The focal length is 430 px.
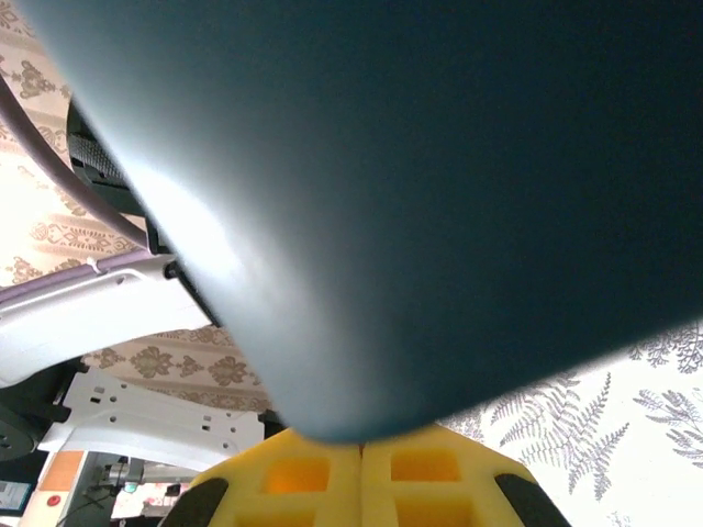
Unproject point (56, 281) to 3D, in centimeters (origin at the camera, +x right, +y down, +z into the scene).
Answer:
(-20.5, 1.3, 29.2)

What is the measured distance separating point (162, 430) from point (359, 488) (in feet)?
1.370

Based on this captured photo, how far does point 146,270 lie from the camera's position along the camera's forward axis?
27.5 centimetres

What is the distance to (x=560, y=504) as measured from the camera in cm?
26.0

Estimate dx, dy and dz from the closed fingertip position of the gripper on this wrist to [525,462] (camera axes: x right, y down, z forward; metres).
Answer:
(0.116, 0.101, 0.198)

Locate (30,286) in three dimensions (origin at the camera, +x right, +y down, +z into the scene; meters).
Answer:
(-0.226, 0.016, 0.296)

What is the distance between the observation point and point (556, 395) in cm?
27.9

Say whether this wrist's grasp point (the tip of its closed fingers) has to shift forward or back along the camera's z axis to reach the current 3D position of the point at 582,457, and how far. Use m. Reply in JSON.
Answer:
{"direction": "forward", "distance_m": 0.159}

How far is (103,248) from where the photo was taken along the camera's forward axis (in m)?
0.673

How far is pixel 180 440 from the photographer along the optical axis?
16.51 inches

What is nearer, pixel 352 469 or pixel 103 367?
pixel 352 469

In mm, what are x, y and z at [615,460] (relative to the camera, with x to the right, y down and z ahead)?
(143, 108, 232)

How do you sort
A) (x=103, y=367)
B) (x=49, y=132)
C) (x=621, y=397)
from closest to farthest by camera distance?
(x=621, y=397), (x=49, y=132), (x=103, y=367)

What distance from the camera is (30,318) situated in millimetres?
283

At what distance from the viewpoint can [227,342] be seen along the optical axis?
0.778 m

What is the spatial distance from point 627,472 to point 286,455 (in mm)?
233

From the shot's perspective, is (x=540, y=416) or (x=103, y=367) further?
(x=103, y=367)

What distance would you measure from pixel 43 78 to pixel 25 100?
0.039m

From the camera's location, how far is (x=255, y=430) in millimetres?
476

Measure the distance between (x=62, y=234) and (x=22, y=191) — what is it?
3.04 inches

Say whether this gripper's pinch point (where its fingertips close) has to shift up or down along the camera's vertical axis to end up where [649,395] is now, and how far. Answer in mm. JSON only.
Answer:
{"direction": "down", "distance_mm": 34}

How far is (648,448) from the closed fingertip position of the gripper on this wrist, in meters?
0.203

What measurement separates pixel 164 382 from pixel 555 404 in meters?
0.702

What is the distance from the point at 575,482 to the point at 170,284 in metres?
0.276

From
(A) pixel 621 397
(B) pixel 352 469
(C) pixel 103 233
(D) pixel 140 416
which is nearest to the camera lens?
(B) pixel 352 469

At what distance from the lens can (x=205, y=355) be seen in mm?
777

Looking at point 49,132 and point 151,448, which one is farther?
point 49,132
